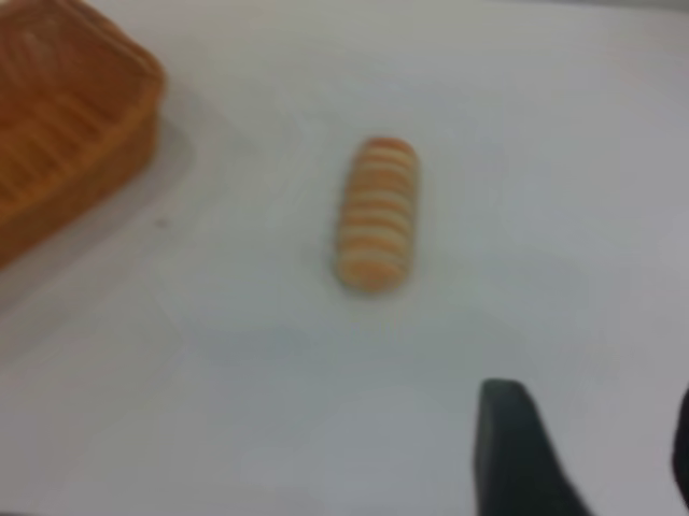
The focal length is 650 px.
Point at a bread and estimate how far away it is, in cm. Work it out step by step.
Location: (376, 212)
Edges: (338, 212), (415, 218)
Size in the image = sqrt((415 - 338)^2 + (218 - 212)^2) = 77 px
Actual size: about 6.6 cm
Depth = focal length * actual size / size in the image = 650 * 6.6 / 77 = 55.7 cm
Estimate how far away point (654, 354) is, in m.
0.49
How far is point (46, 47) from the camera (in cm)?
57.3
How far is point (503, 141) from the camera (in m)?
0.60
